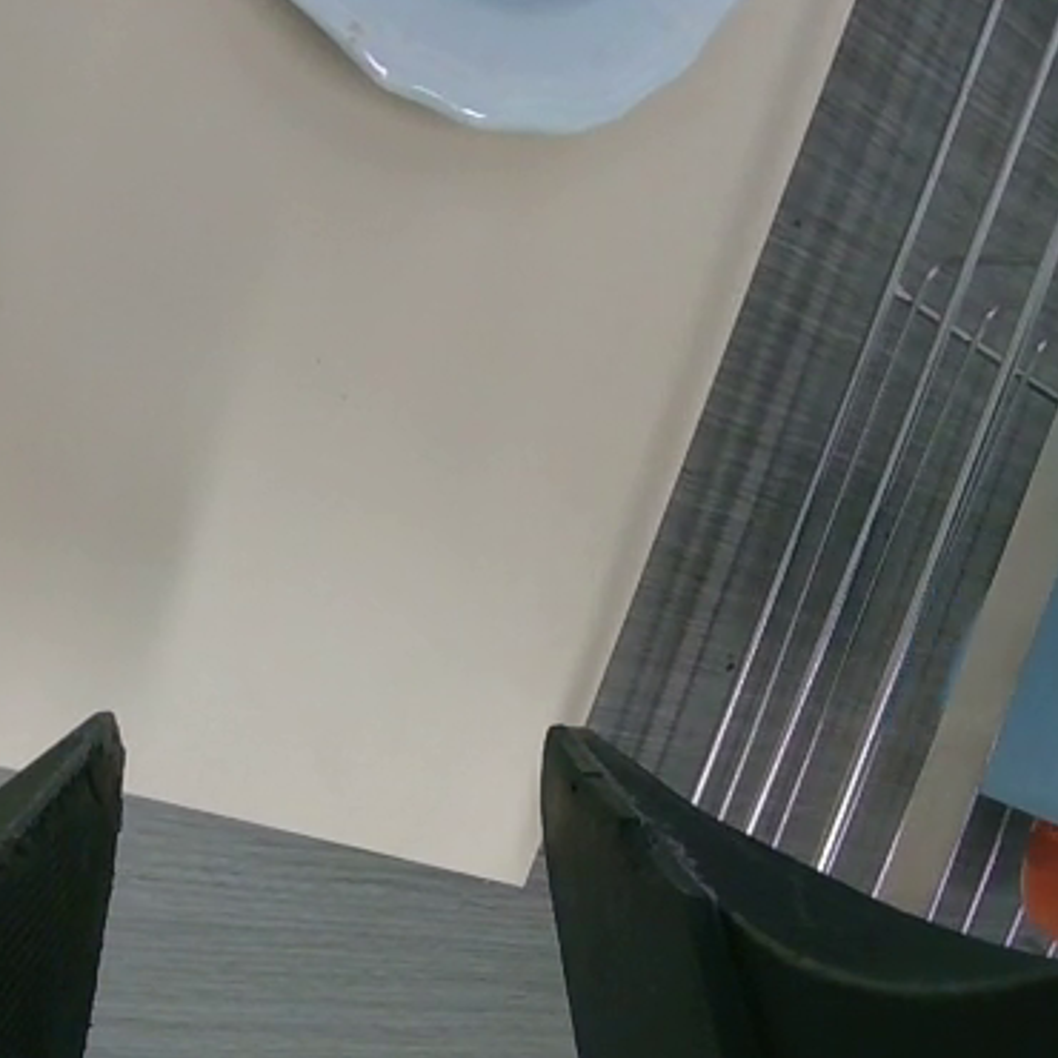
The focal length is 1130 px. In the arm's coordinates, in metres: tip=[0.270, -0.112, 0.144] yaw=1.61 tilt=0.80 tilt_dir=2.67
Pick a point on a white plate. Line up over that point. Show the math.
White plate: pixel (521, 24)
Where the gripper would land: (105, 592)
Offset right in the image: about 0.097 m
Offset up in the image: about 0.128 m
Image right, in the arm's axes = (cos(yaw), sin(yaw)) = (cos(1.61), sin(1.61)) = (-0.039, 0.999)
Image up, in the arm's axes = (-sin(yaw), cos(yaw)) = (-0.999, -0.039)
Move = offset right * image right + offset up * image up = 0.097 * (-0.039, 0.999) + 0.128 * (-0.999, -0.039) = (-0.132, 0.092) m
Goal = tip + move = (0.270, -0.112) + (-0.132, 0.092) = (0.138, -0.020) m
Length of the move = sqrt((-0.132)^2 + 0.092^2) = 0.161 m
Lined up before the move (within 0.02 m)? 0.161 >= 0.02, so no
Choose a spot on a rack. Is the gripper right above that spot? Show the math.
Rack: pixel (1010, 324)
Where the gripper would land: (105, 592)
Offset right in the image: about 0.316 m
Offset up in the image: about 0.068 m
Image right, in the arm's axes = (cos(yaw), sin(yaw)) = (cos(1.61), sin(1.61)) = (-0.039, 0.999)
Image up, in the arm's axes = (-sin(yaw), cos(yaw)) = (-0.999, -0.039)
Move = offset right * image right + offset up * image up = 0.316 * (-0.039, 0.999) + 0.068 * (-0.999, -0.039) = (-0.080, 0.313) m
Goal = tip + move = (0.270, -0.112) + (-0.080, 0.313) = (0.190, 0.201) m
Length of the move = sqrt((-0.080)^2 + 0.313^2) = 0.323 m
Lined up (within 0.02 m)? 0.323 >= 0.02, so no
